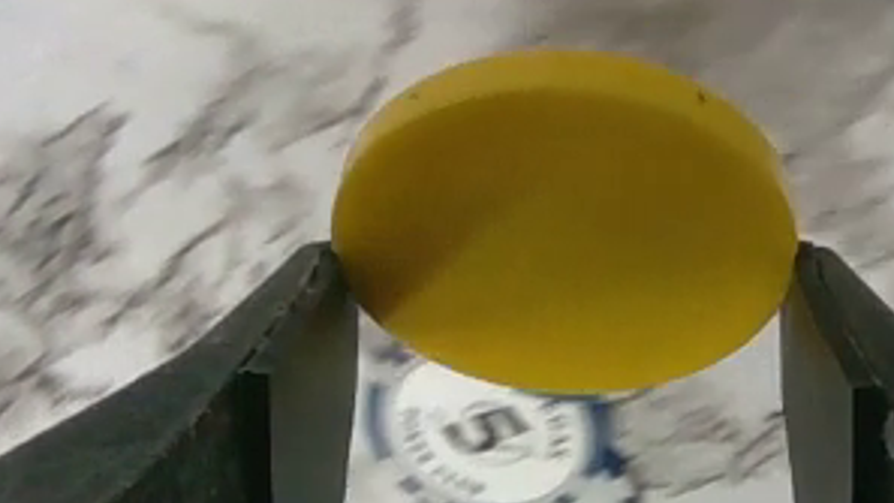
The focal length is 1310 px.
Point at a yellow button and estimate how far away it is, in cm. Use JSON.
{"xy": [561, 233], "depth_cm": 13.8}
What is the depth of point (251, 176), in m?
0.20
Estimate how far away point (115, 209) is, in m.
0.20
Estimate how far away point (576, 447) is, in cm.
21.3
